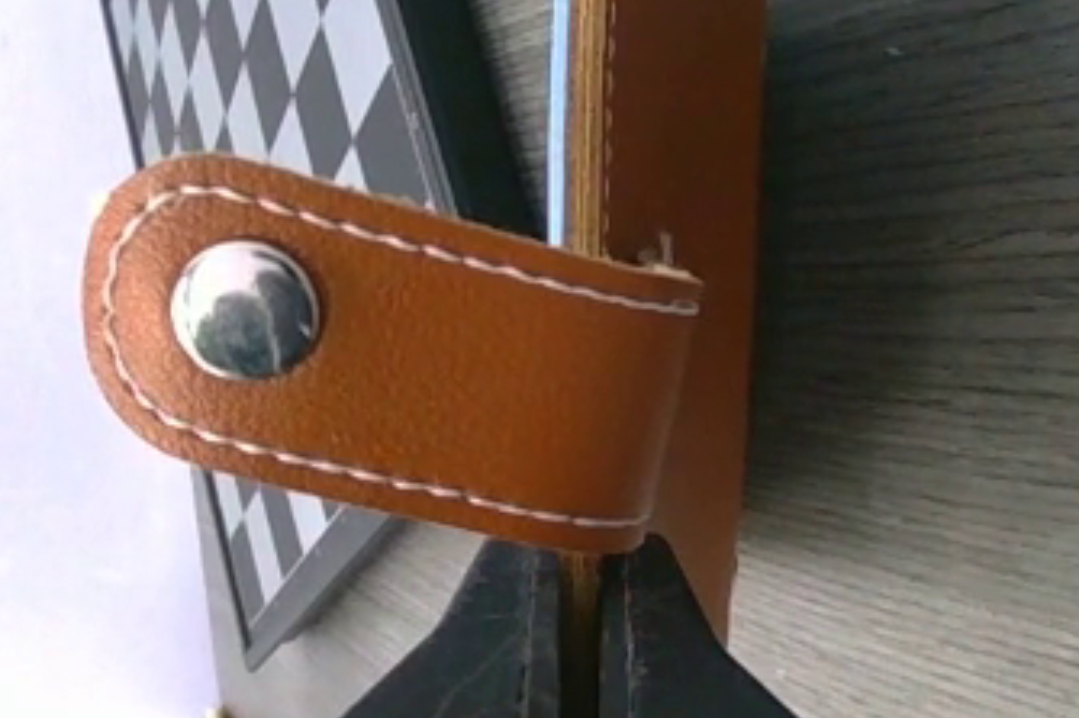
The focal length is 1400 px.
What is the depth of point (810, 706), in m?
0.24
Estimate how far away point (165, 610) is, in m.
0.79
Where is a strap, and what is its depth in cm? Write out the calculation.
Pixel: (471, 413)
Opposite edges: (83, 278), (668, 424)
Span in pixels = √((668 − 83)² + (424 − 278)²) = 603 px
Actual span ≈ 4.4 cm
Distance from the camera = focal length × actual span / span in pixels = 1400 × 4.4 / 603 = 10.2 cm
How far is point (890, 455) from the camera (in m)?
0.21
